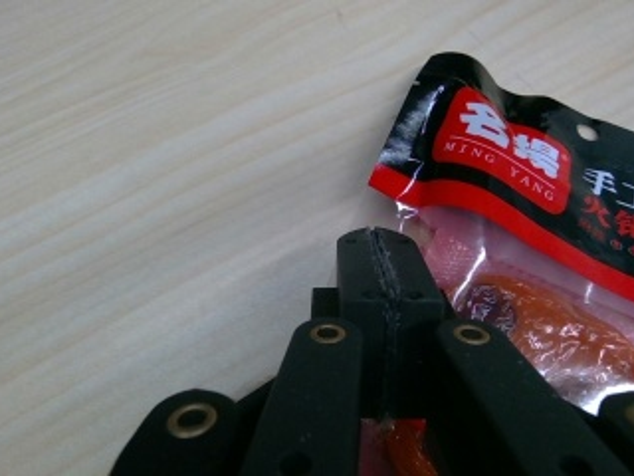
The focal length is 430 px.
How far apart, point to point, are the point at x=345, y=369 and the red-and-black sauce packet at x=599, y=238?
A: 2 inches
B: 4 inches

B

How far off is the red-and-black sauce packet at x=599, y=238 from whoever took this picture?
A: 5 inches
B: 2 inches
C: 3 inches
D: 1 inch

A

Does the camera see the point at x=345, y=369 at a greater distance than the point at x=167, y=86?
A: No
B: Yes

A

